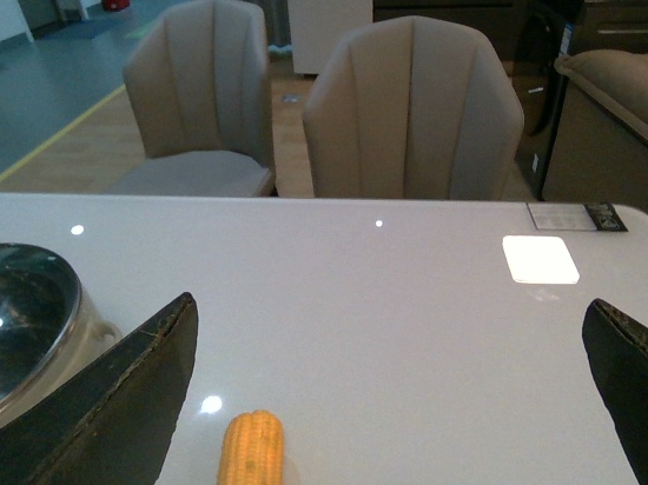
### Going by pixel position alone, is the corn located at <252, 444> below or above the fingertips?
below

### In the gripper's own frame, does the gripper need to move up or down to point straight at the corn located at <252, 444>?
down

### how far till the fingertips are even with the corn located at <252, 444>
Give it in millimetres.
~153 mm

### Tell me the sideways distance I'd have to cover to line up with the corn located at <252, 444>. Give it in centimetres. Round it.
left 9 cm

